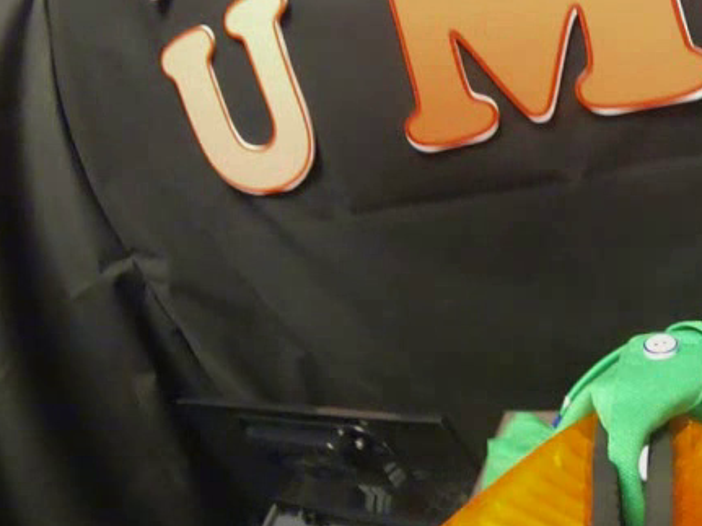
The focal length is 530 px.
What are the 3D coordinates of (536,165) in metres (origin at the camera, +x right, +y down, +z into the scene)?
(0.210, -0.128, 0.561)

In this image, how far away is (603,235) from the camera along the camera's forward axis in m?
0.565

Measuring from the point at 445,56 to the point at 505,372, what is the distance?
0.529m

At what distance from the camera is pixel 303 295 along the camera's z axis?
91.9 cm

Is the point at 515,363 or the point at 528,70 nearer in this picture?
the point at 528,70

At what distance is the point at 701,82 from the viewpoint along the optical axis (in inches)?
16.08

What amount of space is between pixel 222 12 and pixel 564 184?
58.8 centimetres

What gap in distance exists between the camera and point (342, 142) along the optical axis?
2.269ft

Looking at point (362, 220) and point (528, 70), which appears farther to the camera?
point (362, 220)

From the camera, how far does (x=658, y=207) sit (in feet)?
1.668

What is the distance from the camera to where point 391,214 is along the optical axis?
0.712 meters

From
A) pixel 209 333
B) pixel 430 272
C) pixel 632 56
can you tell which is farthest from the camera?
pixel 209 333

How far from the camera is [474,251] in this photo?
674 millimetres

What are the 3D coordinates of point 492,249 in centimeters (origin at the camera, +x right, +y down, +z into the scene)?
(18.3, -2.0, 65.8)

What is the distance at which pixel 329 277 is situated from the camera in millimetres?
853

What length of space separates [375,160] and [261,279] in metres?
0.392

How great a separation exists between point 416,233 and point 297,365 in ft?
1.653

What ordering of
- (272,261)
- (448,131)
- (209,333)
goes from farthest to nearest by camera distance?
(209,333) → (272,261) → (448,131)

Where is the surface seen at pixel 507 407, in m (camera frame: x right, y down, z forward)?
(0.238, 0.280, 0.828)

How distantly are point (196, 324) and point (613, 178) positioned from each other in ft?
2.881

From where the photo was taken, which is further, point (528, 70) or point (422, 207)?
point (422, 207)

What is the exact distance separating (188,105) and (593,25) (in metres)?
0.667

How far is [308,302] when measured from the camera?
0.922 meters
